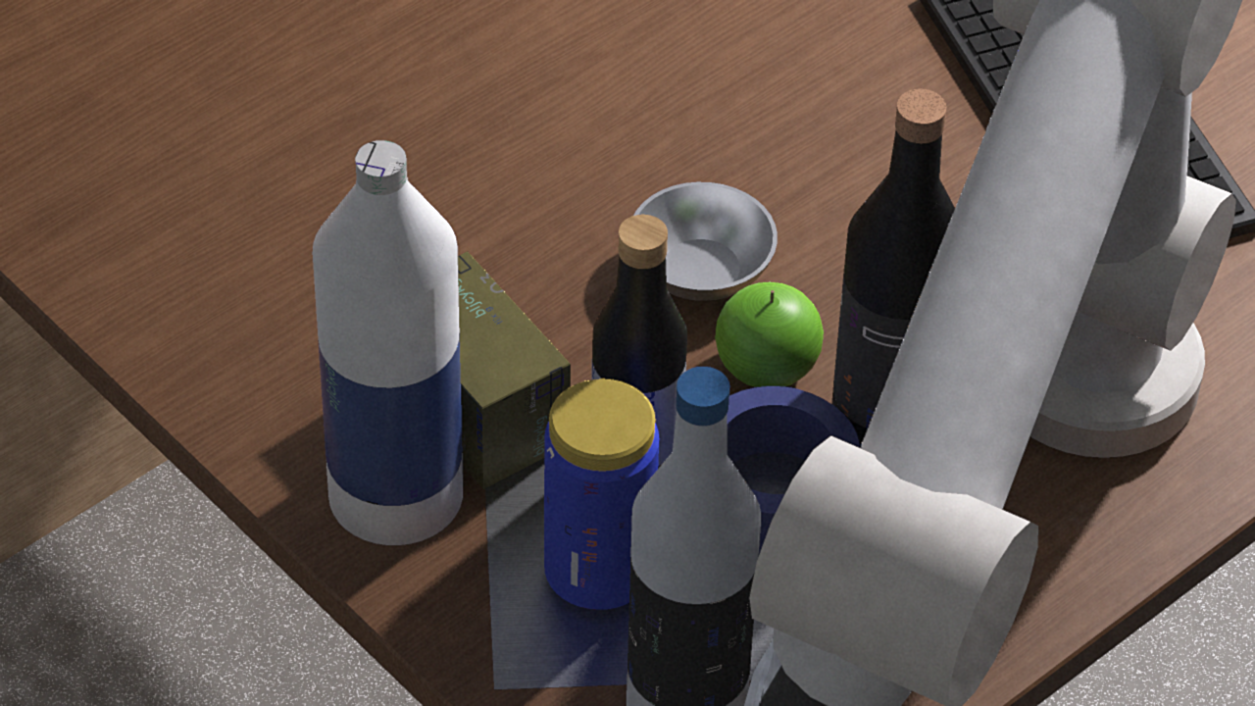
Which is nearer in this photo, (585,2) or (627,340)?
(627,340)

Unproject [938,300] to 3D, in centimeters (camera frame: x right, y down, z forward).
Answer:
(16.9, -2.9, 199.0)

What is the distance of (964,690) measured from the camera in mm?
1942

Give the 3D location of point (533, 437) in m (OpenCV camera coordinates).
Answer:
(-0.061, 0.056, 2.397)

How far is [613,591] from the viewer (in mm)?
2318

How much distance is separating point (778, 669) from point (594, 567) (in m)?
0.27

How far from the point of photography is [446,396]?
2289mm

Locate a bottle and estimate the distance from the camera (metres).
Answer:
(389, 356), 2.232 metres

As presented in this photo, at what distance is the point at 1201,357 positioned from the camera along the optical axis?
244.6 cm

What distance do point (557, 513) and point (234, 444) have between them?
0.868ft

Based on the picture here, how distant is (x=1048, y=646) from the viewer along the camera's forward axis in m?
2.32

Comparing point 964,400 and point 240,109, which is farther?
point 240,109

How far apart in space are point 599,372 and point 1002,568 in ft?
1.54

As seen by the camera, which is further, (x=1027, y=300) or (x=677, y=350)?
(x=677, y=350)

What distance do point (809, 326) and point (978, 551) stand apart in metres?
0.55

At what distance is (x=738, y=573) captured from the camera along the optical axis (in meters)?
2.15

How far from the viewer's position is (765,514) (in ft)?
7.65

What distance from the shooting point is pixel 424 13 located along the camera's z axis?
2705mm
